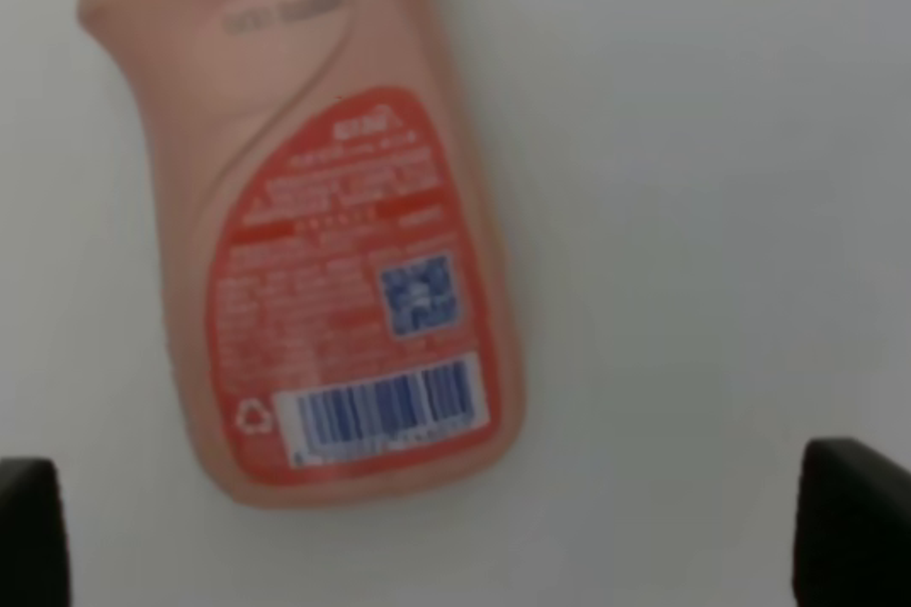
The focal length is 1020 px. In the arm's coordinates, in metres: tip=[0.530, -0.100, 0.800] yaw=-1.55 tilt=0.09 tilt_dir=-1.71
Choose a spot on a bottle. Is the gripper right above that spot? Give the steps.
Bottle: pixel (320, 218)
Where the gripper would land: (401, 352)
Offset right in the picture: about -0.011 m
Offset up in the picture: about 0.020 m
Picture right, in the arm's axes = (cos(yaw), sin(yaw)) = (cos(-1.55), sin(-1.55)) = (0.021, -1.000)
Picture up, in the arm's axes = (-sin(yaw), cos(yaw)) = (1.000, 0.021)
Move = offset right * picture right + offset up * picture up = -0.011 * (0.021, -1.000) + 0.020 * (1.000, 0.021) = (0.020, 0.011) m
Goal = tip + move = (0.530, -0.100) + (0.020, 0.011) = (0.550, -0.089) m
Distance to move = sqrt(0.020^2 + 0.011^2) = 0.023 m
Lined up (within 0.02 m)? 0.023 >= 0.02, so no
